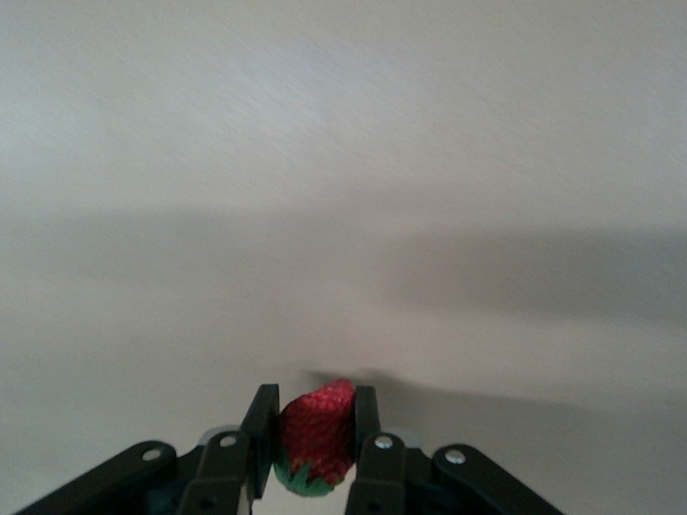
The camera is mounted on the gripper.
Prompt: Depth estimate for the surface at column 610, row 474, please. In centimeters, please. No need to be exact. Don't use digits.
Response: sixteen centimetres

Prompt: The surface at column 99, row 126 closer than 14 centimetres to the lens?
Response: no

Prompt: How far is it from the surface at column 341, row 425 over to the surface at column 610, row 474? In centimeters, please. No need to be exact. Don't use digits.
Response: eleven centimetres

Prompt: What's the length of the vector from the surface at column 515, row 53 to the surface at column 321, row 244? In centimeters, please. No need to be exact. Don't use digits.
Response: ten centimetres

Prompt: What is the distance between the camera and the surface at column 414, row 44? In centimeters, please. No need to be exact. Don't use digits.
Response: fourteen centimetres

Prompt: From the camera, how far is the surface at column 341, row 425? In centimeters, please. No need to be exact. Don't use digits.
Response: thirteen centimetres

Prompt: In terms of distance from the camera, does the surface at column 515, row 53 exceed the surface at column 321, row 244?
Response: no

